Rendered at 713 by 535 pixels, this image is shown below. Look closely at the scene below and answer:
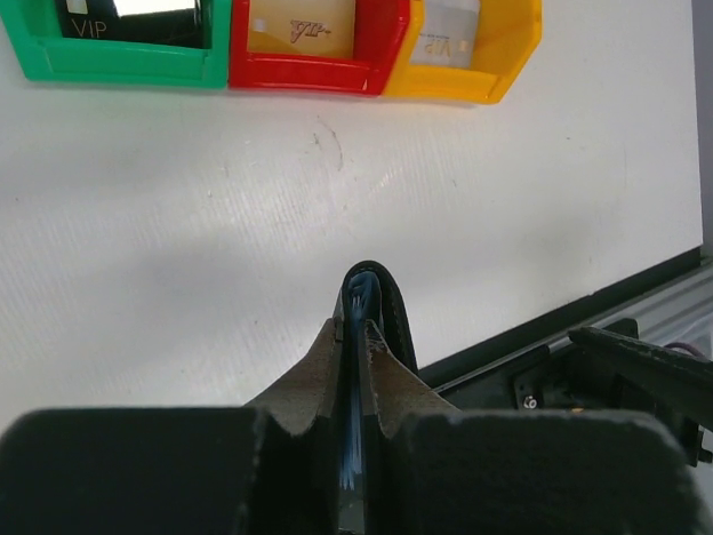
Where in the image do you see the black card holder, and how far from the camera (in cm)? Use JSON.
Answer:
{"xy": [377, 294], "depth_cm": 14.8}

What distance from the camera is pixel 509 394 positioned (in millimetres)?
490

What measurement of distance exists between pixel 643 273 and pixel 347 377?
1.984ft

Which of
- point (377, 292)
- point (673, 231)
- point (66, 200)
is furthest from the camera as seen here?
point (673, 231)

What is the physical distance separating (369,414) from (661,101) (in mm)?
633

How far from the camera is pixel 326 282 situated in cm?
39.5

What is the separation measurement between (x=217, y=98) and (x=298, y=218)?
111 mm

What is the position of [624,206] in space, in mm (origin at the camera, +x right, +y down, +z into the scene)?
(321, -73, 534)

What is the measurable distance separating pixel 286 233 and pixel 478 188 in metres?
0.200

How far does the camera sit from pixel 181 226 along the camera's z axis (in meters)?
0.343

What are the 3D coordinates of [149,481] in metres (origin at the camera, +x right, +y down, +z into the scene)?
(-0.014, 0.014, 0.030)

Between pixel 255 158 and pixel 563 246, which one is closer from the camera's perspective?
pixel 255 158

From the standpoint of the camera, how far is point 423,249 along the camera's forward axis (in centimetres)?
43.0

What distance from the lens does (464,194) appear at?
1.448ft

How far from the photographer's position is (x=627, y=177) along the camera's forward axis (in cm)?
53.0

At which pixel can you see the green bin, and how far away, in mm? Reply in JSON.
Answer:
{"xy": [115, 65], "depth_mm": 282}

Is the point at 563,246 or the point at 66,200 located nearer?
the point at 66,200

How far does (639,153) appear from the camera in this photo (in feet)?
1.749

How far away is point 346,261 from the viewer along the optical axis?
401mm
